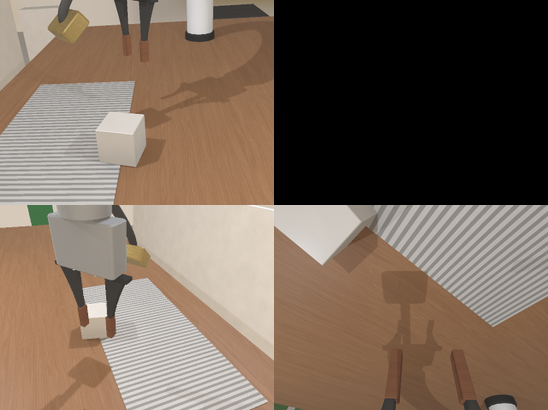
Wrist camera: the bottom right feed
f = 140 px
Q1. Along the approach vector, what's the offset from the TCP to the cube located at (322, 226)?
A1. approx. 2.1 in

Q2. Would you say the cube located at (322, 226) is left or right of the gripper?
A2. left

